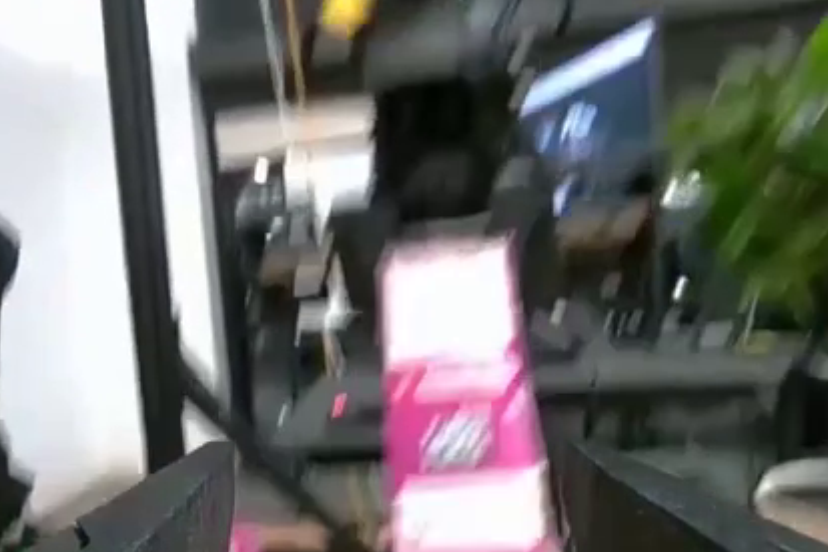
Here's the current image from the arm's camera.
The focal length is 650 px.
1. How far do the fingertips need to slide left or right to match up with the pink box at column 476, row 546?
right: 2.6 centimetres
2. The pink box at column 476, row 546: still ahead of the fingertips after they advance 4 centimetres in the direction they face?
yes
3. Check the wrist cam and decide if the hand goes up or down to aim at the pink box at column 476, row 546.
down
